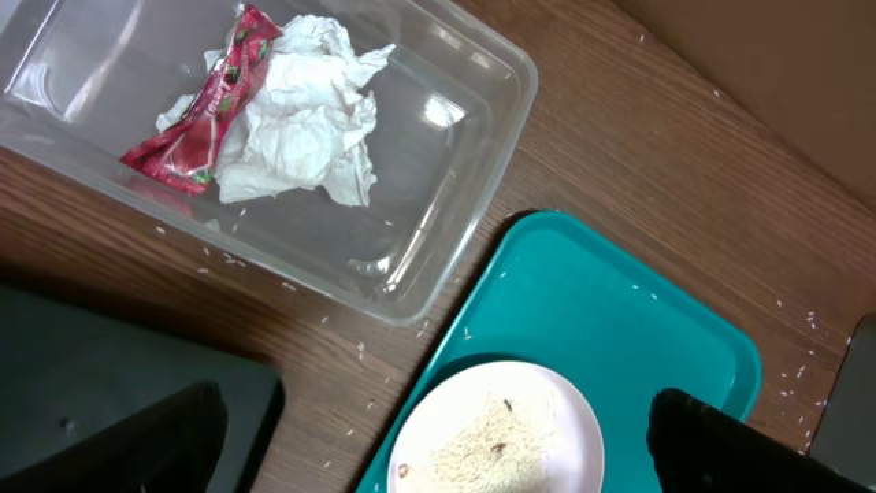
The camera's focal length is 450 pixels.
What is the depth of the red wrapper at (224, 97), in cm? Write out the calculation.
Real size ≈ 12.8 cm
Edges: (158, 180), (279, 31)
Size in the image = √((279 - 158)² + (180 - 31)²) = 192 px
Distance from the camera = focal length × real size / size in the image = 450 × 12.8 / 192 = 30.0 cm
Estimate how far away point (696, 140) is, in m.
0.42
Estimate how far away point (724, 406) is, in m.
0.43
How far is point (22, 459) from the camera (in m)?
0.30
